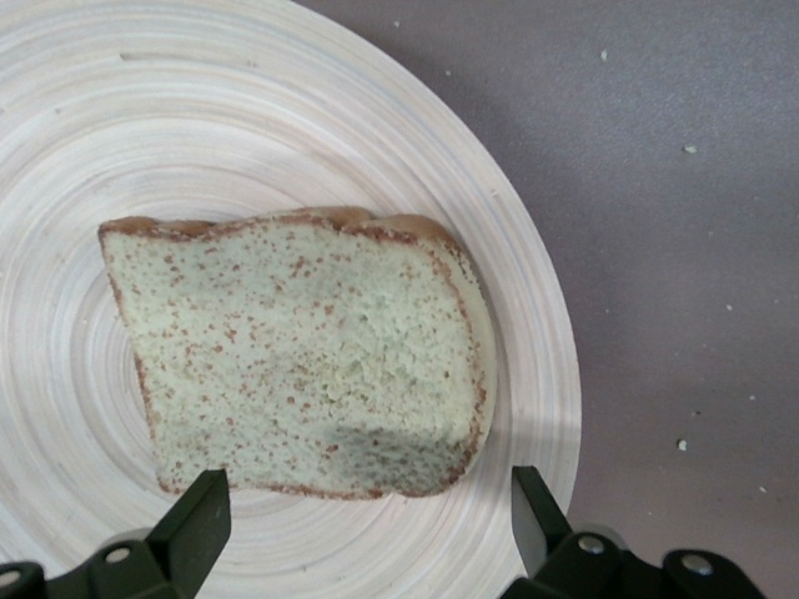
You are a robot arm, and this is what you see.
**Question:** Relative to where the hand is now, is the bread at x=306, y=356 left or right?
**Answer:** Left

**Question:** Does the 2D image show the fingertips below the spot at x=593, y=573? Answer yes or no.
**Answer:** No

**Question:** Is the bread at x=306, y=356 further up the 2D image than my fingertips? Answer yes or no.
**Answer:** Yes

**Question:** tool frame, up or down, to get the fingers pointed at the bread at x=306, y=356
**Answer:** Up

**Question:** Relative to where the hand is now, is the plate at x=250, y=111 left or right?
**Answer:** Left

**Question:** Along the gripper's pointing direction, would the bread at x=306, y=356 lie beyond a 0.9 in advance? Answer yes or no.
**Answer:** No

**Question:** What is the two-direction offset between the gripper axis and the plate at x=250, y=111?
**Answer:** Left by 4.1 cm and up by 12.4 cm

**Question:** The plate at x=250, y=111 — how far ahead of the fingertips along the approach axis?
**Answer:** 1.5 cm

